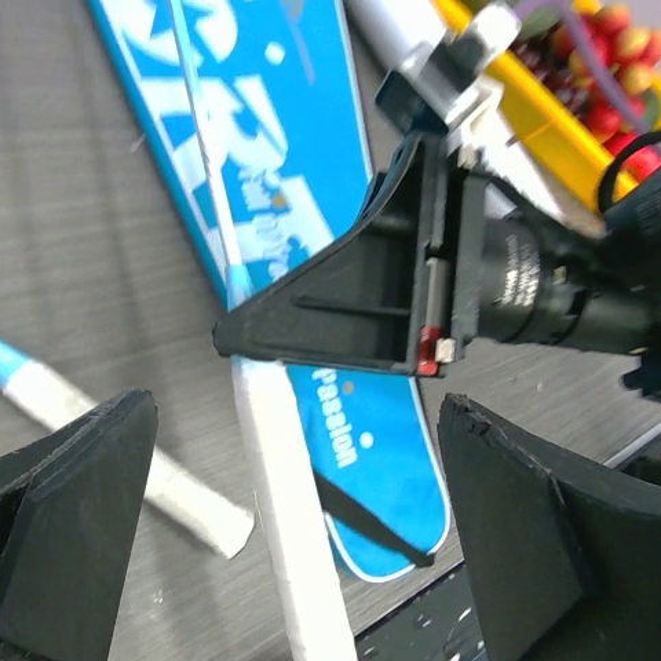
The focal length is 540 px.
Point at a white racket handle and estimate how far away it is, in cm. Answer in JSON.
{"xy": [314, 612], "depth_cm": 22.4}
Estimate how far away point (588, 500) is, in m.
0.07
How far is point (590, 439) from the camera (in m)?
0.55
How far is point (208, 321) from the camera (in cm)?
36.8
